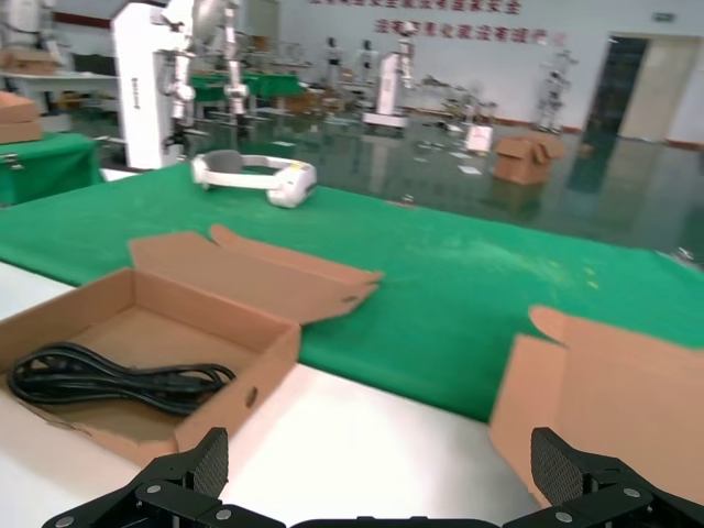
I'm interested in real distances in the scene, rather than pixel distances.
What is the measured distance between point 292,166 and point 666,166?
16.922 feet

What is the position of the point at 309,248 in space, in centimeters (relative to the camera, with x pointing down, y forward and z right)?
(-3.0, 70.7, -7.3)

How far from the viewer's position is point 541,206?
319.5 cm

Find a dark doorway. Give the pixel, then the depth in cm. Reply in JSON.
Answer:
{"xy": [622, 83], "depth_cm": 510.8}

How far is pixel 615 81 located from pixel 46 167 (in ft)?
19.47

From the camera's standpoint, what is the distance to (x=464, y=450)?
381mm

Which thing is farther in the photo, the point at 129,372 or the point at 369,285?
the point at 369,285

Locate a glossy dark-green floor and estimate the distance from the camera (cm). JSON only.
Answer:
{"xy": [616, 187], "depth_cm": 379.1}

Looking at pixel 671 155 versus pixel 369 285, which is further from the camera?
pixel 671 155

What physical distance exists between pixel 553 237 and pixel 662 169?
15.487 feet

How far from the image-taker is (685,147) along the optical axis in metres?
5.22

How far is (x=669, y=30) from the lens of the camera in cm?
485.6

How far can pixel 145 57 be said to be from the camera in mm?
2098

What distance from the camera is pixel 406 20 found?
5.46 m

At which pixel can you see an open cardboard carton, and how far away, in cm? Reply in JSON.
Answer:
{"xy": [527, 157], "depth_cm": 335.2}

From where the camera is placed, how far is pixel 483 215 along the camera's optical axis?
2.94 metres

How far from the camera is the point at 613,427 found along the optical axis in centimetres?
32.5

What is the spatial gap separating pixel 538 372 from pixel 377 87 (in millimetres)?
5811

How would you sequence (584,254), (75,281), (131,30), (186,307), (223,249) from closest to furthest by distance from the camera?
(186,307) → (75,281) → (223,249) → (584,254) → (131,30)

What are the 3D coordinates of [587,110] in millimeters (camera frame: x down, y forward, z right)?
(-1926, 5275, 2890)
